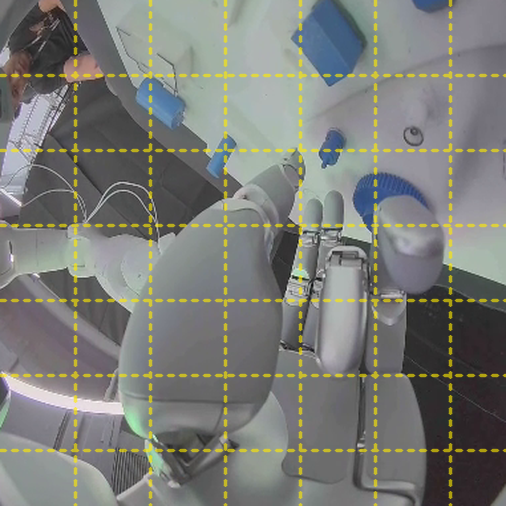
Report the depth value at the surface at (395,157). 0.08 metres
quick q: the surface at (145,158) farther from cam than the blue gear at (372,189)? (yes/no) Yes
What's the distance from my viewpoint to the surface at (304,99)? 0.09 metres
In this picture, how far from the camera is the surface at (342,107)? 0.08 metres
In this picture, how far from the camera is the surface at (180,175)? 1.13 metres
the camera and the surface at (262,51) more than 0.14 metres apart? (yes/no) No
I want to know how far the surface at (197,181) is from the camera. 1.17 metres
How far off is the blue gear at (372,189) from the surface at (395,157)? 0.03 metres
